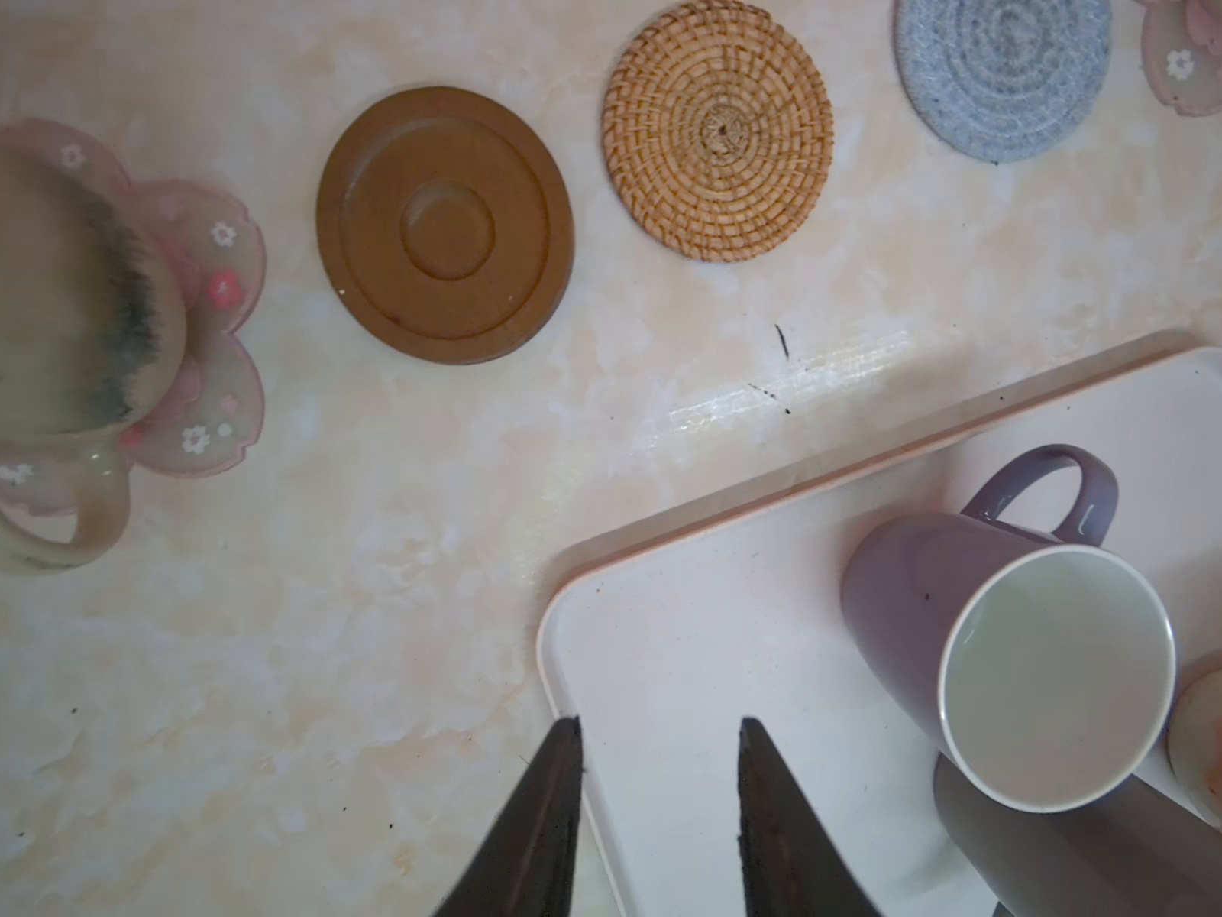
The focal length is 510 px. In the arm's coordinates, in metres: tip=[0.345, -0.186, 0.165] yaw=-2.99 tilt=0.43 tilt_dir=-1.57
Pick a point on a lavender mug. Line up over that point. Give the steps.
Lavender mug: at (946, 600)
Where the gripper would land: (630, 554)
Gap right in the picture ≈ 0.108 m
Gap up in the picture ≈ -0.001 m
Picture right, in the arm's axes = (cos(yaw), sin(yaw)) = (cos(-2.99), sin(-2.99)) = (-0.989, -0.151)
Picture up, in the arm's axes = (-sin(yaw), cos(yaw)) = (0.151, -0.989)
Move = gap right × picture right + gap up × picture up = 0.108 × (-0.989, -0.151) + (-0.001) × (0.151, -0.989) = (-0.107, -0.015) m
New position = tip + move = (0.345, -0.186) + (-0.107, -0.015) = (0.238, -0.201) m
Distance to move = √((-0.107)² + (-0.015)²) = 0.108 m
Lined up to begin with (within 0.02 m)? 0.108 ≥ 0.02, so no
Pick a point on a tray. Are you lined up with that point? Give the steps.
Tray: at (696, 635)
Where the gripper would land: (630, 554)
Gap right in the picture ≈ 0.033 m
Gap up in the picture ≈ -0.039 m
Picture right, in the arm's axes = (cos(yaw), sin(yaw)) = (cos(-2.99), sin(-2.99)) = (-0.989, -0.151)
Picture up, in the arm's axes = (-sin(yaw), cos(yaw)) = (0.151, -0.989)
Move = gap right × picture right + gap up × picture up = 0.033 × (-0.989, -0.151) + (-0.039) × (0.151, -0.989) = (-0.039, 0.034) m
New position = tip + move = (0.345, -0.186) + (-0.039, 0.034) = (0.306, -0.152) m
Distance to move = √((-0.039)² + 0.034²) = 0.052 m
Lined up (within 0.02 m)? 0.052 ≥ 0.02, so no
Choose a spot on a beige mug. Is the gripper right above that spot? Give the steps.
Beige mug: at (60, 307)
Where the gripper would land: (630, 554)
Gap right in the picture ≈ -0.177 m
Gap up in the picture ≈ 0.089 m
Picture right, in the arm's axes = (cos(yaw), sin(yaw)) = (cos(-2.99), sin(-2.99)) = (-0.989, -0.151)
Picture up, in the arm's axes = (-sin(yaw), cos(yaw)) = (0.151, -0.989)
Move = gap right × picture right + gap up × picture up = -0.177 × (-0.989, -0.151) + 0.089 × (0.151, -0.989) = (0.188, -0.061) m
New position = tip + move = (0.345, -0.186) + (0.188, -0.061) = (0.533, -0.247) m
Distance to move = √(0.188² + (-0.061)²) = 0.198 m
Lined up (within 0.02 m)? 0.198 ≥ 0.02, so no
